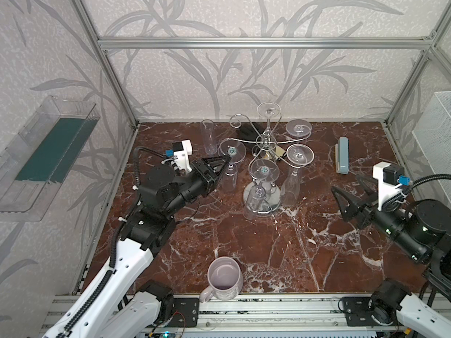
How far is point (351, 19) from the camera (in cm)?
92.9
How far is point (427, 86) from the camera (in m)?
1.038
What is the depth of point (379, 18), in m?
0.929
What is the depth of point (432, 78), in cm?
100.4
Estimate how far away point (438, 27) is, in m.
0.927
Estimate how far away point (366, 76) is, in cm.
111.1
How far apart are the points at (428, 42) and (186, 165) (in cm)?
94.6
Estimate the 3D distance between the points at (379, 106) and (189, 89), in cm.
85.5
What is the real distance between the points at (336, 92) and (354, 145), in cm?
24.2
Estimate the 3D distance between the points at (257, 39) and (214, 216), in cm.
65.1
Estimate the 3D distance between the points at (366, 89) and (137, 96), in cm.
99.5
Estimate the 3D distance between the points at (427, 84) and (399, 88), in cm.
12.8
